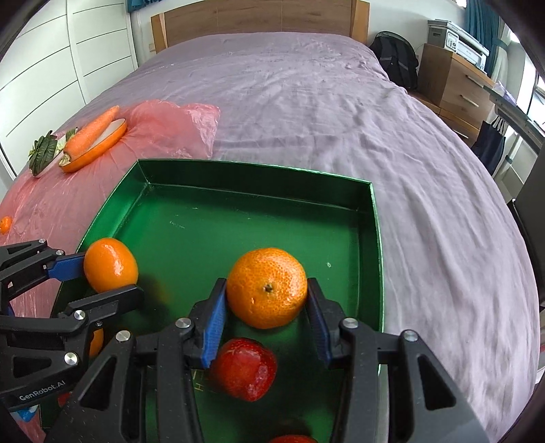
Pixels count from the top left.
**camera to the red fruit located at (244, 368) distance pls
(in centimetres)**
It's roughly 8.1 cm from the lens.

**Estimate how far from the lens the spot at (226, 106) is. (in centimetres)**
The depth is 31.6 cm.

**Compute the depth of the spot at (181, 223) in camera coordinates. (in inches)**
Approximately 6.6 in.

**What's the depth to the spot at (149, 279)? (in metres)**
0.138 m from the camera.

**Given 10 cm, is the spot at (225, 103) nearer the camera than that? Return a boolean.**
false

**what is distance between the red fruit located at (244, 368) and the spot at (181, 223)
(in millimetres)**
Roughly 126 mm.

